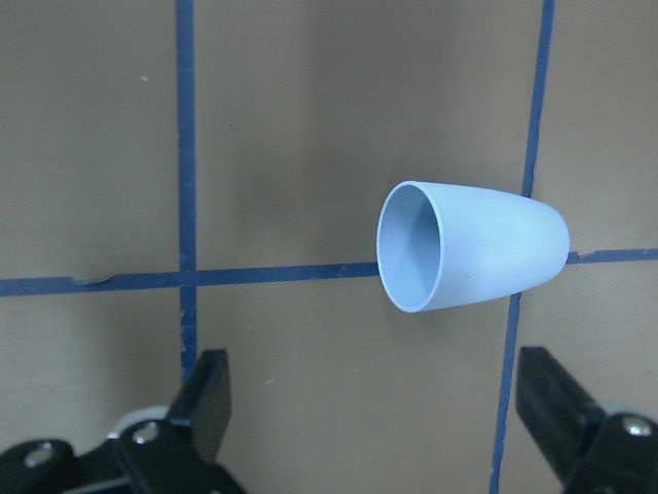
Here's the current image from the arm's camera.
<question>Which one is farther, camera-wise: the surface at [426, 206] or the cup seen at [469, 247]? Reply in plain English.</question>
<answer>The surface at [426, 206], by depth.</answer>
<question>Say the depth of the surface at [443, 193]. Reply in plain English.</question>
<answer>Around 26.4 centimetres.</answer>
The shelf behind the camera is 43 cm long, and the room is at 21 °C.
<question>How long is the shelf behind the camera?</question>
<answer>43 cm</answer>
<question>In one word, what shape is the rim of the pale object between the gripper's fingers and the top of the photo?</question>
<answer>Round</answer>
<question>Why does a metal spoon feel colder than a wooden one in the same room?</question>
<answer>Metal conducts heat away from your hand faster than wood does.</answer>
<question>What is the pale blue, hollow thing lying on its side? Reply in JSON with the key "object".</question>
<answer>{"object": "cup"}</answer>
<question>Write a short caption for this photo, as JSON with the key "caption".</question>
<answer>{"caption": "A pale blue cup lies on its side on a surface marked with blue lines, above two dark gripper fingers."}</answer>
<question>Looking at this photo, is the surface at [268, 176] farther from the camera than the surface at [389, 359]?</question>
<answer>nope</answer>
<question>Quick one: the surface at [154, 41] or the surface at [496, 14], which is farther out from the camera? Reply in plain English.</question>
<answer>It's the surface at [496, 14].</answer>
